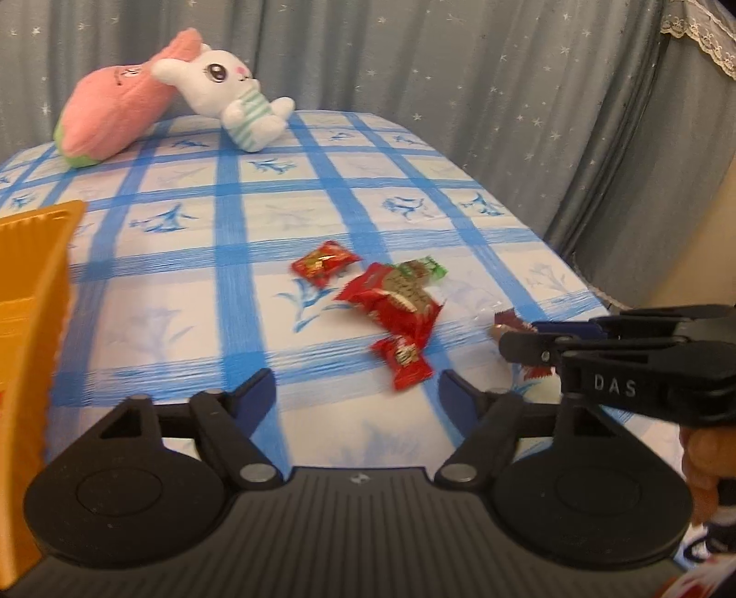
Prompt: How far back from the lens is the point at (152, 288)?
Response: That's 222 mm.

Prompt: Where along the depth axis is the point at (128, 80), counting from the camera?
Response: Approximately 307 mm.

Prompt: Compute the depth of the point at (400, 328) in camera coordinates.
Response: It's 222 mm away.

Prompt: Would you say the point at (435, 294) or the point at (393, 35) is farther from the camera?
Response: The point at (393, 35) is more distant.

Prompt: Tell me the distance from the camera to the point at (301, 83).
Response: Estimated at 576 mm.

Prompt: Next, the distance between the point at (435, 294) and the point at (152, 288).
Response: The distance is about 218 mm.

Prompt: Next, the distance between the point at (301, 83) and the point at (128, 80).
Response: Approximately 353 mm.

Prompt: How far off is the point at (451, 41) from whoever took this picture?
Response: It's 604 mm away.

